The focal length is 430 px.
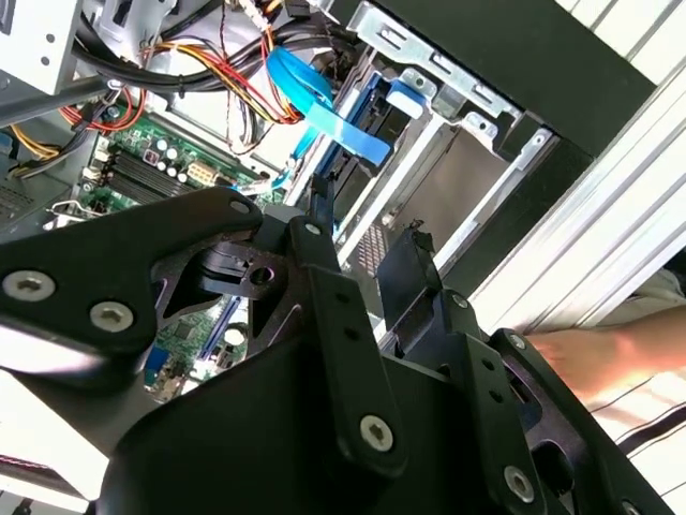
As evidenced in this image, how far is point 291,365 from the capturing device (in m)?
0.076

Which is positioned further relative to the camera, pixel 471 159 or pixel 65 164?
pixel 65 164

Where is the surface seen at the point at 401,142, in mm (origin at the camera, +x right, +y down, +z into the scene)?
(29, -55, 206)

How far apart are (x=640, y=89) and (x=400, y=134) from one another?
99mm

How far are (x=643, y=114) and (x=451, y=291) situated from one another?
1.082 ft

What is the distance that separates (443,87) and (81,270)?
0.170 metres

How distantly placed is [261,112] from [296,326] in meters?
0.217

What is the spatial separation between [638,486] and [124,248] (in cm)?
11.0

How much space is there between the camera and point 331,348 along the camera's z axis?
0.244 ft

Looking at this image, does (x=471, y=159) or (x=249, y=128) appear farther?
(x=249, y=128)

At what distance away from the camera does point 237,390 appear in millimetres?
67

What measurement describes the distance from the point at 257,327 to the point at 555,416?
7.4cm

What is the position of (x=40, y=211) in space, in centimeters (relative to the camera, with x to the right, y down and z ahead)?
(-23.7, -3.4, 33.1)

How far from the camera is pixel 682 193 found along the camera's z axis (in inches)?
14.71

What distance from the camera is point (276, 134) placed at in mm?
344

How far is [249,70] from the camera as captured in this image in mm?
270

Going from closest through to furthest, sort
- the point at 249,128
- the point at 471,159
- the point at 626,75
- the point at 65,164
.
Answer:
the point at 626,75 < the point at 471,159 < the point at 249,128 < the point at 65,164

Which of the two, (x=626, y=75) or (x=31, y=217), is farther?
(x=31, y=217)

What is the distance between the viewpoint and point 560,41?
16.3 centimetres

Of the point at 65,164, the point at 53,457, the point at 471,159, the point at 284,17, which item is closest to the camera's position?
the point at 53,457

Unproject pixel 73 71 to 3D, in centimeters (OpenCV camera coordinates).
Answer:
(-16.5, -11.3, 25.9)

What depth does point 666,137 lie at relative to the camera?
1.152 feet

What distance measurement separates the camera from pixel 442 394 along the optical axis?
0.284 feet
